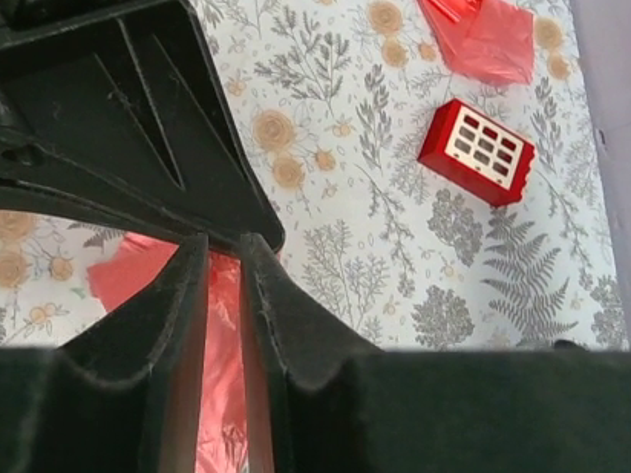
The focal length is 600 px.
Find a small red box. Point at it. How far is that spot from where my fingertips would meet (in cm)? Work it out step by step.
Where the fingertips would meet: pixel (223, 246), depth ~ 14.9 cm
Small red box: pixel (467, 147), depth ~ 56.2 cm
Forward = object depth - fingertip depth = 56.2 - 14.9 = 41.3 cm
Right of the fingertips ~ 22.5 cm
Down from the fingertips ~ -3.9 cm
Total distance = sqrt(forward**2 + right**2 + down**2) = sqrt(41.3**2 + 22.5**2 + (-3.9)**2) = 47.2 cm
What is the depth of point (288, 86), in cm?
56.9
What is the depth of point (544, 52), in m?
0.661
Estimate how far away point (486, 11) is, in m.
0.647
